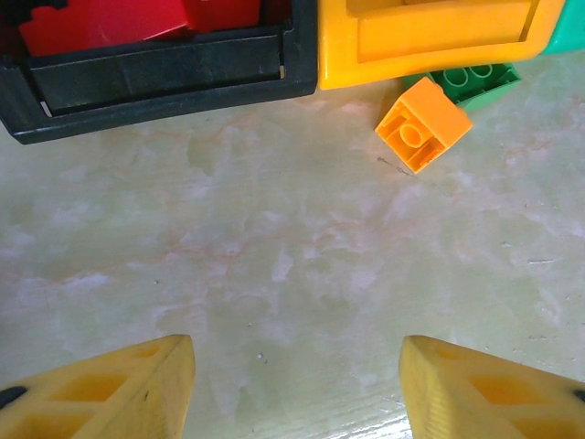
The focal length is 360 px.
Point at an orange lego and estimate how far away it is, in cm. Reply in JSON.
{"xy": [422, 123], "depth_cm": 16.4}
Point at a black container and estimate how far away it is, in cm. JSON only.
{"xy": [155, 82], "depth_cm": 13.6}
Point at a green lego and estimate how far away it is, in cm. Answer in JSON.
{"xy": [475, 80], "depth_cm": 18.0}
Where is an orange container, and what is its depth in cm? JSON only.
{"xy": [439, 41], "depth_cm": 16.0}
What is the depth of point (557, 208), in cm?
19.4
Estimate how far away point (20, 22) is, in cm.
12.5
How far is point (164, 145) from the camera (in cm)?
16.9
